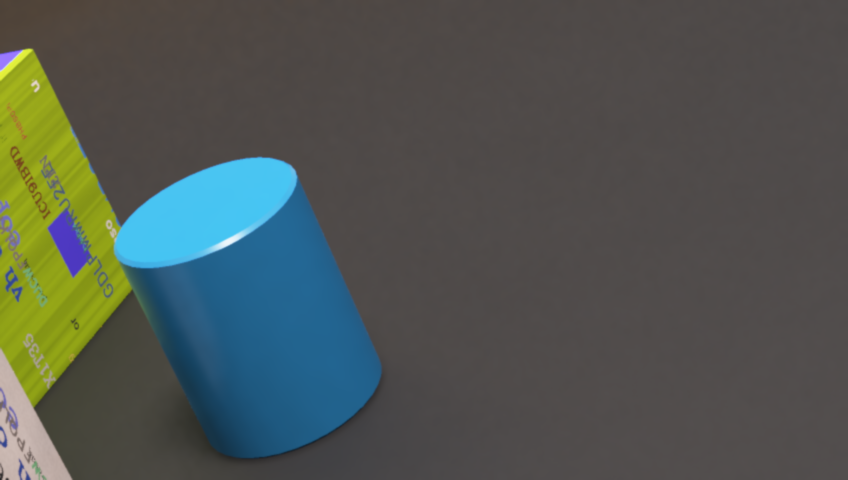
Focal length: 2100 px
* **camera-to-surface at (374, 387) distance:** 63 cm
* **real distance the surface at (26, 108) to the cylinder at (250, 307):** 16 cm
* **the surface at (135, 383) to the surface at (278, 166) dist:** 11 cm
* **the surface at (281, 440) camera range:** 61 cm
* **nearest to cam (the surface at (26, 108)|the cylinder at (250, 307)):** the cylinder at (250, 307)
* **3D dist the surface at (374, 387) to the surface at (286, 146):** 21 cm
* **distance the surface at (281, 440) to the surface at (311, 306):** 4 cm
